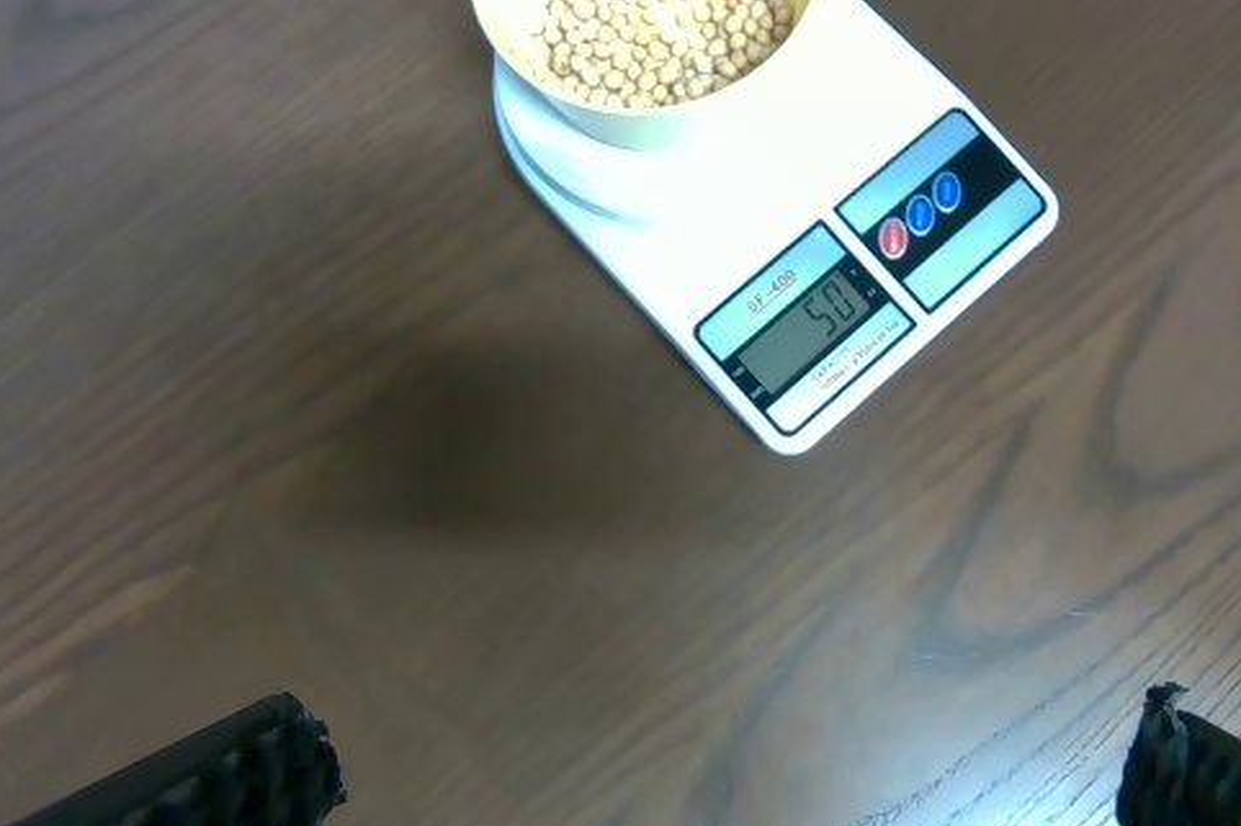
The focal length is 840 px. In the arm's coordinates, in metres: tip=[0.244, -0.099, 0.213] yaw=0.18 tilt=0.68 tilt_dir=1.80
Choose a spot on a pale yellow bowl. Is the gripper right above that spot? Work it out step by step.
Pale yellow bowl: pixel (678, 122)
Spot straight below the gripper: (752, 683)
Offset right in the picture: about -0.024 m
Offset up in the picture: about 0.182 m
Picture right, in the arm's axes = (cos(yaw), sin(yaw)) = (cos(0.18), sin(0.18)) = (0.984, 0.179)
Picture up, in the arm's axes = (-sin(yaw), cos(yaw)) = (-0.179, 0.984)
Move = offset right * picture right + offset up * picture up = -0.024 * (0.984, 0.179) + 0.182 * (-0.179, 0.984) = (-0.056, 0.175) m
Goal = tip + move = (0.244, -0.099) + (-0.056, 0.175) = (0.188, 0.076) m
Length of the move = sqrt((-0.056)^2 + 0.175^2) = 0.184 m
Lined up (within 0.02 m)? 0.184 >= 0.02, so no
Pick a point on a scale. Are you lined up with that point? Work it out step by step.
Scale: pixel (804, 232)
Spot straight below the gripper: (752, 683)
Offset right in the picture: about 0.019 m
Offset up in the picture: about 0.168 m
Picture right, in the arm's axes = (cos(yaw), sin(yaw)) = (cos(0.18), sin(0.18)) = (0.984, 0.179)
Picture up, in the arm's axes = (-sin(yaw), cos(yaw)) = (-0.179, 0.984)
Move = offset right * picture right + offset up * picture up = 0.019 * (0.984, 0.179) + 0.168 * (-0.179, 0.984) = (-0.011, 0.169) m
Goal = tip + move = (0.244, -0.099) + (-0.011, 0.169) = (0.233, 0.070) m
Length of the move = sqrt((-0.011)^2 + 0.169^2) = 0.169 m
Lined up (within 0.02 m)? 0.169 >= 0.02, so no
